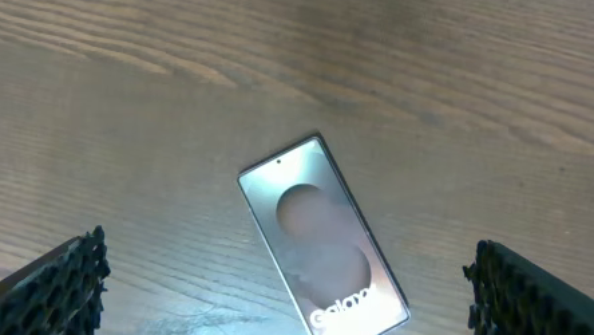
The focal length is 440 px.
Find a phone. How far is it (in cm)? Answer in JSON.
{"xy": [345, 294], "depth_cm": 34.9}
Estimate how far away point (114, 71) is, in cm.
38.6
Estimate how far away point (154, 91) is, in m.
0.383
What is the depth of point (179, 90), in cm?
38.3
